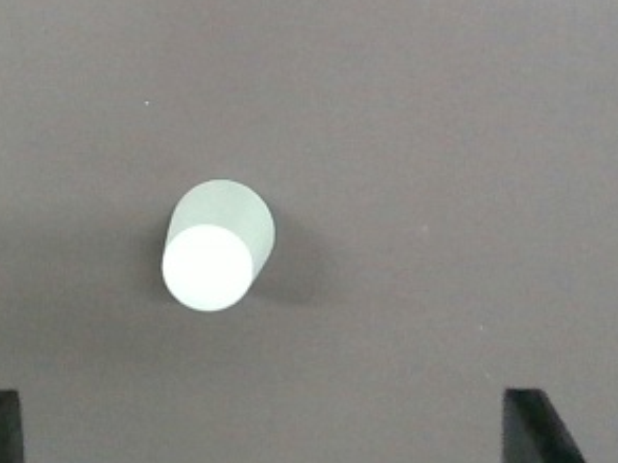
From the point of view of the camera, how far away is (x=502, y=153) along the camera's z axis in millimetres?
576

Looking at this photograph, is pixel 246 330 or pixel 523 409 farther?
pixel 246 330

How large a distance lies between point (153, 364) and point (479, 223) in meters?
0.260

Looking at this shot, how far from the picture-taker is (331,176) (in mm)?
581

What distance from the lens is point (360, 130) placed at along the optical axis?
572 millimetres

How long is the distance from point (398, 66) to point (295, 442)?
0.291 metres

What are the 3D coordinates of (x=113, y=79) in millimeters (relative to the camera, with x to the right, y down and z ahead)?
(-137, -107, 564)

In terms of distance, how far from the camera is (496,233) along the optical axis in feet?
1.943

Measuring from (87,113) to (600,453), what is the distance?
45.4 centimetres

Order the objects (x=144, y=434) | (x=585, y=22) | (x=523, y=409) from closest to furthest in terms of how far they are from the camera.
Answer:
1. (x=523, y=409)
2. (x=585, y=22)
3. (x=144, y=434)

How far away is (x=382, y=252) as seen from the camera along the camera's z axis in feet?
1.957

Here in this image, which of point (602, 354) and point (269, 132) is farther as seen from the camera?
point (602, 354)

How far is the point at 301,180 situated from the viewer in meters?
0.583

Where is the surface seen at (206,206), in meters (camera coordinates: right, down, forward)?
(-0.068, -0.018, 0.546)

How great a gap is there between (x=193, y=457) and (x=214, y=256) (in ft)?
0.673

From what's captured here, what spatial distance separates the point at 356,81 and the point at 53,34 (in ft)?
0.699

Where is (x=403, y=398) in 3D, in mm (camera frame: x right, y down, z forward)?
(70, 122, 627)

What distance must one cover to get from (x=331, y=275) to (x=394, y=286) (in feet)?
0.153

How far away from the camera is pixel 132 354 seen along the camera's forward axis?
0.619 m

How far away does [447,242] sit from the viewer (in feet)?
1.949

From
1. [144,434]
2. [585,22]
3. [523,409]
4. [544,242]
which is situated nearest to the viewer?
[523,409]

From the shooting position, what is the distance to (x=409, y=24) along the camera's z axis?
0.552m

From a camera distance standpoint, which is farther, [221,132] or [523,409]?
[221,132]
